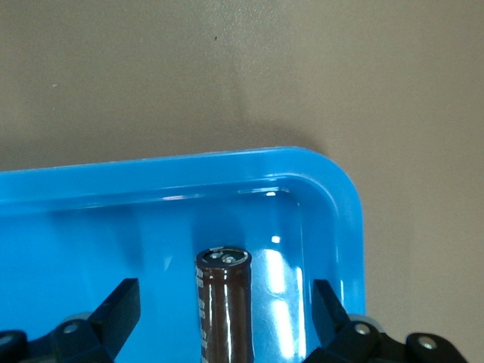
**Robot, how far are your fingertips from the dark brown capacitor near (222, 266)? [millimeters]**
Around 31 millimeters to the dark brown capacitor.

